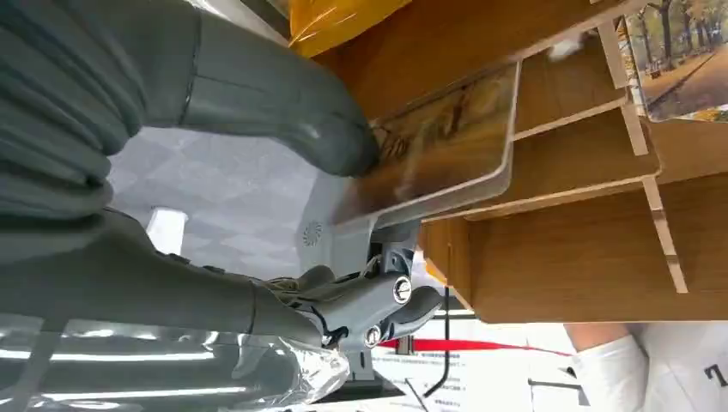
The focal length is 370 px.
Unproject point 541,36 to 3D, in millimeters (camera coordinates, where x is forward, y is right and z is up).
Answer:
(103, 50, 48)

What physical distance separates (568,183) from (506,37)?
0.056 meters

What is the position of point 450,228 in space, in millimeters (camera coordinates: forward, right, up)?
(219, 51, -12)

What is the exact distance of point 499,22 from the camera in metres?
0.114

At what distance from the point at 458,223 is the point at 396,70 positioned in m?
0.116

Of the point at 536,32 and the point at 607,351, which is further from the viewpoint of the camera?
the point at 607,351

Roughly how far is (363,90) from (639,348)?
74.1cm

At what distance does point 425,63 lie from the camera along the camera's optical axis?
13.1 centimetres

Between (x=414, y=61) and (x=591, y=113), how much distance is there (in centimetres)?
6.2

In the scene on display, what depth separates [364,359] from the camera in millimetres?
1238

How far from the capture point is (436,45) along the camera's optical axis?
130 millimetres

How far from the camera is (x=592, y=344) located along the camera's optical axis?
0.662 meters

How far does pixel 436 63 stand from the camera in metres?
0.128

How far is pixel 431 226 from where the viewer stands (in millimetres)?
203

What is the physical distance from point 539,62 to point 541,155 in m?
0.034

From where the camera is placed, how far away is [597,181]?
0.125 m

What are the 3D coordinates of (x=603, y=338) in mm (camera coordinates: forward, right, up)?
(655, 425, -232)

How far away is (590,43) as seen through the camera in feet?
0.383

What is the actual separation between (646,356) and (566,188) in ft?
2.298
